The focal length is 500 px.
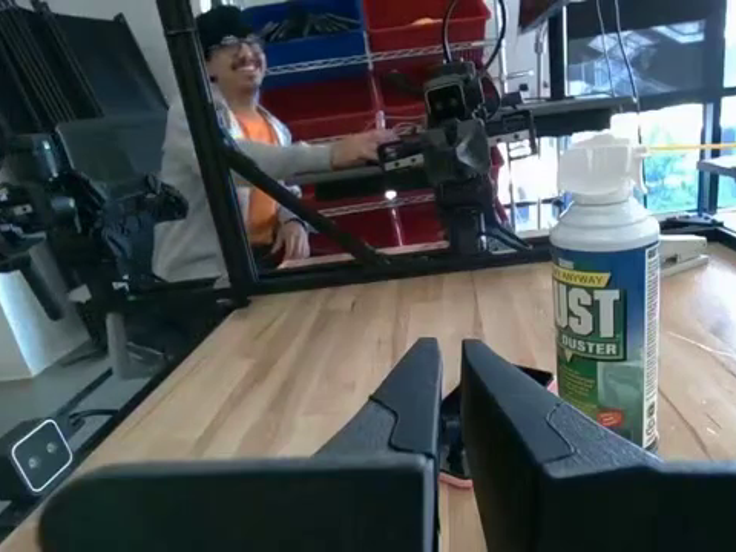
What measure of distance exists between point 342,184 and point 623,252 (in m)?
0.865

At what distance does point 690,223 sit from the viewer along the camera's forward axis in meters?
0.716

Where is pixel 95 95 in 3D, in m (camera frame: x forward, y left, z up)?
(3.034, 1.582, 1.055)

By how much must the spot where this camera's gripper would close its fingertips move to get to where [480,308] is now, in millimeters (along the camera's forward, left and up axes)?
(501, -121, -22)

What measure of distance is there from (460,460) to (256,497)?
1.120ft

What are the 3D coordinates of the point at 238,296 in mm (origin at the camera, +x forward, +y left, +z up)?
(806, 203, -33)

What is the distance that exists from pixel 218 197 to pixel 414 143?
325 mm

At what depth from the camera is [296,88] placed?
7.997 ft

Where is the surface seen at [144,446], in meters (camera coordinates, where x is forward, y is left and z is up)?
(0.453, 0.195, -0.151)

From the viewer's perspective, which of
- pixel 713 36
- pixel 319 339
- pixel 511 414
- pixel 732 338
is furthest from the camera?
pixel 713 36

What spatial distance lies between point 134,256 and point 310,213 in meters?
0.316

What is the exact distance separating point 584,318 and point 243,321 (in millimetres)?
521

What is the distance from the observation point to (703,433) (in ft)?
1.067

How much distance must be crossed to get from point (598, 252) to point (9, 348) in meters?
3.318

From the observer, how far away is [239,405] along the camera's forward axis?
49.4cm

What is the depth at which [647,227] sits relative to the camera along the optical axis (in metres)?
0.278

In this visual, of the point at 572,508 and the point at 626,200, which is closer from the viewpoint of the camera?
the point at 572,508

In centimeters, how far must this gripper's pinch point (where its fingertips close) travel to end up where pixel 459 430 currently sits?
1.8

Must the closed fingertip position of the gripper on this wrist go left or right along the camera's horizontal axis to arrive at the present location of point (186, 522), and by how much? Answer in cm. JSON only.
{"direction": "left", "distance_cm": 3.3}

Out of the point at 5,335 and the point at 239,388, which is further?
the point at 5,335

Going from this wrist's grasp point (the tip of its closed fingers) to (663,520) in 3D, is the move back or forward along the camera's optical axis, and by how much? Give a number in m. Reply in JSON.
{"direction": "back", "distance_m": 0.074}

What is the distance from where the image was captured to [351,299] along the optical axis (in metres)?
0.717

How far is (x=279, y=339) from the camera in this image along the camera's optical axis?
2.056ft

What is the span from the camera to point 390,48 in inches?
93.00

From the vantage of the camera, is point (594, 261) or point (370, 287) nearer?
point (594, 261)

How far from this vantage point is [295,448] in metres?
0.408

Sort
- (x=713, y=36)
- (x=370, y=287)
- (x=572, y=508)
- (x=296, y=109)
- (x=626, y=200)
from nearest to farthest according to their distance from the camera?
(x=572, y=508) → (x=626, y=200) → (x=370, y=287) → (x=296, y=109) → (x=713, y=36)
